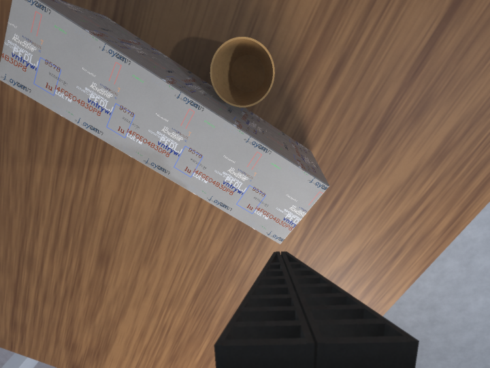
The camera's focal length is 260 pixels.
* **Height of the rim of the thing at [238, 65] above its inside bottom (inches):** 2.2
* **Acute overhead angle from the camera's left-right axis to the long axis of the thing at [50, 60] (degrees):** 32
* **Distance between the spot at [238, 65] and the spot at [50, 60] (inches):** 5.8
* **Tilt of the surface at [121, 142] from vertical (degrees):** 90
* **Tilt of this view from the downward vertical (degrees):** 23
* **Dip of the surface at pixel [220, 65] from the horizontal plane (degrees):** 85
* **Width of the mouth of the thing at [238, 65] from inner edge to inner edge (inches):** 1.8
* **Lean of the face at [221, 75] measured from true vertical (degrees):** 7
